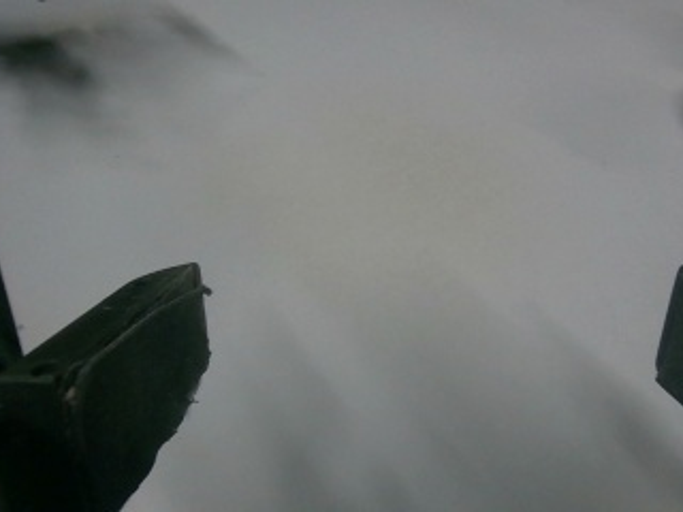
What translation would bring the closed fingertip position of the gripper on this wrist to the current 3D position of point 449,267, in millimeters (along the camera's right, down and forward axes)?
(25, -2, 73)

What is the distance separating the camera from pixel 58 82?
1.030 feet

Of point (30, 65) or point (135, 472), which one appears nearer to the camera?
point (135, 472)

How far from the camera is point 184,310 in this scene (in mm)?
81

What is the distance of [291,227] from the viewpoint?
20.7 cm

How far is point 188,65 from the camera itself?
32.3 cm

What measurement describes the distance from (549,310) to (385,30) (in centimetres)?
26.3

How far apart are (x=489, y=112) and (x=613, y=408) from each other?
0.179m

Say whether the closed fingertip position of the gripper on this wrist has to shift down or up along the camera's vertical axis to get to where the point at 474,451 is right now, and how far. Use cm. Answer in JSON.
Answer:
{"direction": "down", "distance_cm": 5.2}

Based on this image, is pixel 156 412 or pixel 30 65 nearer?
pixel 156 412

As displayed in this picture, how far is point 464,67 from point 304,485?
0.269 meters

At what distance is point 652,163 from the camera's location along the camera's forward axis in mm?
220

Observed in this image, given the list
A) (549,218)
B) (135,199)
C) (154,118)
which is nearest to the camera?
(549,218)

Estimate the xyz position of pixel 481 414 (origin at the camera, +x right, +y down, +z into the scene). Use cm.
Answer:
(4.4, 5.0, 14.2)

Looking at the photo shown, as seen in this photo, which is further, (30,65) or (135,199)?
(30,65)

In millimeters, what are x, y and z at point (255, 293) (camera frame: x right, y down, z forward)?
(-33, 14, 183)

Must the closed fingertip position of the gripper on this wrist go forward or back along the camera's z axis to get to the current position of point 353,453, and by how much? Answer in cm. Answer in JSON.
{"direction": "forward", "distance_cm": 2.7}

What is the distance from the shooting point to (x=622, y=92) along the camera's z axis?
266mm

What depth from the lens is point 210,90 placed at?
0.296 meters

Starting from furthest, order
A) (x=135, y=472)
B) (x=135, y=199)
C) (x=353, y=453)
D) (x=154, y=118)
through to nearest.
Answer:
(x=154, y=118), (x=135, y=199), (x=353, y=453), (x=135, y=472)

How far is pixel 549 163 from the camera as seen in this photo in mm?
225

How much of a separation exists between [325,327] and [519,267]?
0.266 ft

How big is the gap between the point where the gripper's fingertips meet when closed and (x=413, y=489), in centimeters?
6.3

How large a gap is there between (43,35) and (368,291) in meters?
0.347

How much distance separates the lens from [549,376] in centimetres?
14.9

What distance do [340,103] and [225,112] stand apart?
6.7cm

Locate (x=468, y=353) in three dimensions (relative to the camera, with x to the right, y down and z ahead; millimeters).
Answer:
(44, 34, 157)
